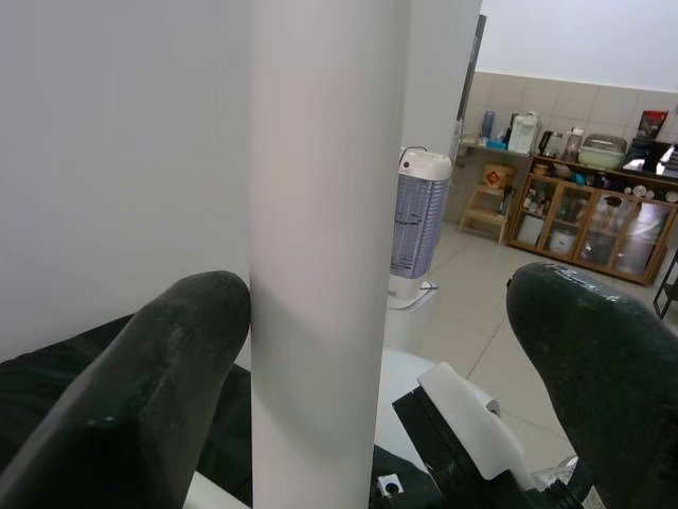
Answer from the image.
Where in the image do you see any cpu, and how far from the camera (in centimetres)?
No cpu in view, so I can't say.
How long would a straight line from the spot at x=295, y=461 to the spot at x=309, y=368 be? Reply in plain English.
They're about 2.5cm apart.
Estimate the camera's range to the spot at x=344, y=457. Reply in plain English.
I'd say 10.4cm.
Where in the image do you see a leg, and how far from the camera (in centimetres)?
x=323, y=244, 8.9cm
